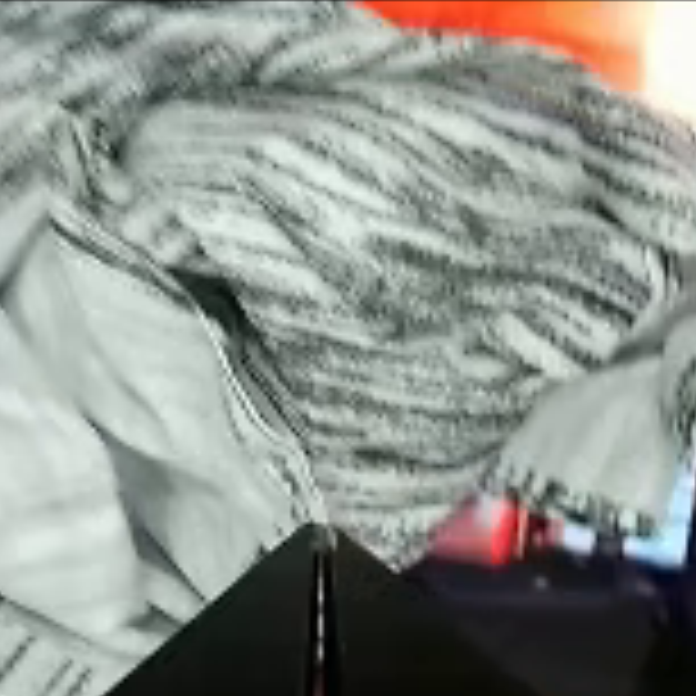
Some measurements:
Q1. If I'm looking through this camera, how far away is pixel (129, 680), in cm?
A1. Pixel (129, 680) sits about 10.0 cm away.

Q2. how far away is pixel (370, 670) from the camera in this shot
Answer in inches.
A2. The depth is 4.3 in.

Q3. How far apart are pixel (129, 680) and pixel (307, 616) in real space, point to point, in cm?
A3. Close to 2.9 cm.

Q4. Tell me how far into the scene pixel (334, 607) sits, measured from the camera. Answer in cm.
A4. Around 13.3 cm.

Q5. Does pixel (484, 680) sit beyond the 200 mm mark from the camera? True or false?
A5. False.

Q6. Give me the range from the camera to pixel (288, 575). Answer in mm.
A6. About 131 mm from the camera.

